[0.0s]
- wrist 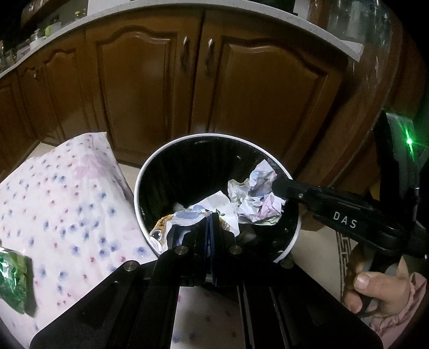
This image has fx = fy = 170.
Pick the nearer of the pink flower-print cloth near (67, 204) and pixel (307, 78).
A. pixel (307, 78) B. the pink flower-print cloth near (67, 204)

B.

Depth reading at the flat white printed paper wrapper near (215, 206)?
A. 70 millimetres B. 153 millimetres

B.

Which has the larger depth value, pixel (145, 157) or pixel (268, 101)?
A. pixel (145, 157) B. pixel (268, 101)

A.

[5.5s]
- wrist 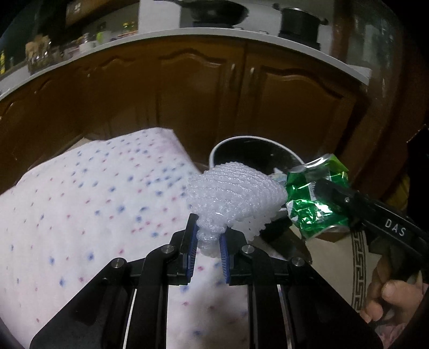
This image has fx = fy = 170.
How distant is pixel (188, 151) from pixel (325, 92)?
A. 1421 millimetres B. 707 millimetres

B.

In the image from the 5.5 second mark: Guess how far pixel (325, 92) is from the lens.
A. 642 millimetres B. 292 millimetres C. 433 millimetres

C.

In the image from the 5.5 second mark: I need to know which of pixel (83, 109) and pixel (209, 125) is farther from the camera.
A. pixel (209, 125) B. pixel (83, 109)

B.

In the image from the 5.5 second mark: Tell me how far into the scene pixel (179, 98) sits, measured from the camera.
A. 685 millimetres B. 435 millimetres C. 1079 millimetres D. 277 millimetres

A.

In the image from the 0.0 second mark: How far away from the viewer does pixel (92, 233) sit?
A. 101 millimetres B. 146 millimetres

B.

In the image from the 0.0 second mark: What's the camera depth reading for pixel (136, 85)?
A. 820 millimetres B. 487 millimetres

B.

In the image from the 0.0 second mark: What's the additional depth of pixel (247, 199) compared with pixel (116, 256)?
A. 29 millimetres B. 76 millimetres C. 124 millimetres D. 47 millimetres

D.

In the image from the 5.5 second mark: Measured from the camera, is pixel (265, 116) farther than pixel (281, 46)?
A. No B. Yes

B.

